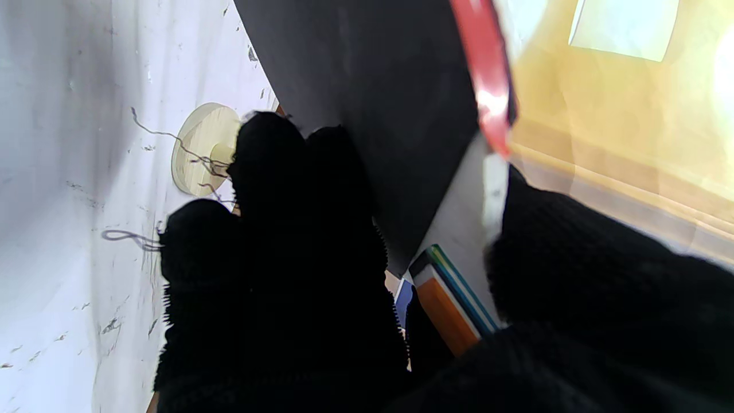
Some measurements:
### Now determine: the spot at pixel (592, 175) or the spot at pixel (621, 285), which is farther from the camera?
The spot at pixel (592, 175).

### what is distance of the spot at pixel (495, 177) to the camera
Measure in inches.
2.5 inches.

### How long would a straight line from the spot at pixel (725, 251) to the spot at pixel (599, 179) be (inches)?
9.0 inches.

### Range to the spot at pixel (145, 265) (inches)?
10.8 inches.

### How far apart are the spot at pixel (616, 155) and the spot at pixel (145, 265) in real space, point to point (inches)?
26.3 inches.

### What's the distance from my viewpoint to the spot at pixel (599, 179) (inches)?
20.0 inches.

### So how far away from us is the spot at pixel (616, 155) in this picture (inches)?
20.2 inches.

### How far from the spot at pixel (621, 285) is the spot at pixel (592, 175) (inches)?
22.2 inches.

